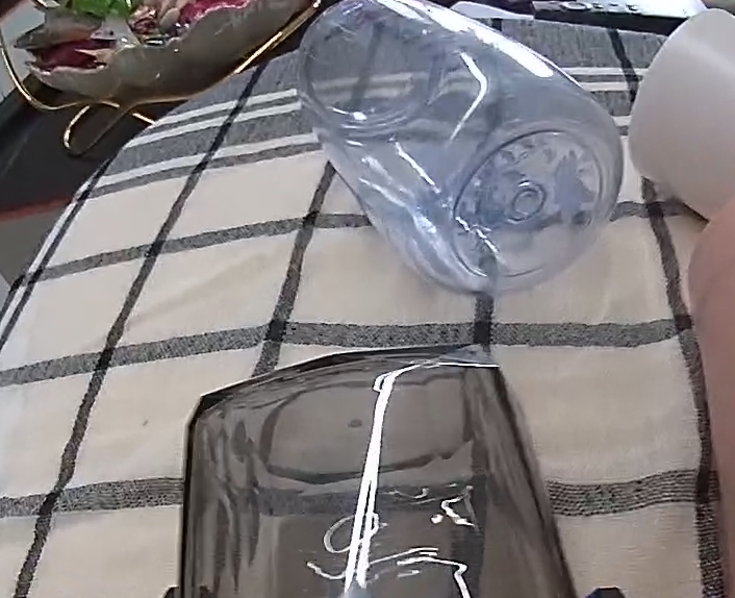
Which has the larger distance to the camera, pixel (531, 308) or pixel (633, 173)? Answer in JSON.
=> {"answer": "pixel (633, 173)"}
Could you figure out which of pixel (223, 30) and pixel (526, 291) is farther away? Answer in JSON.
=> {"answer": "pixel (223, 30)"}
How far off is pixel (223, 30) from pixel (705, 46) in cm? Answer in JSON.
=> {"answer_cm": 34.3}
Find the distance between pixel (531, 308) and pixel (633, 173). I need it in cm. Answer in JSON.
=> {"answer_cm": 7.9}
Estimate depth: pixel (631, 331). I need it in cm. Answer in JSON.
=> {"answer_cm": 17.0}
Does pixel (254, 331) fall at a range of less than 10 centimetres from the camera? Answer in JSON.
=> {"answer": false}
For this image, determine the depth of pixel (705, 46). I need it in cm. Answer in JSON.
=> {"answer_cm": 16.2}
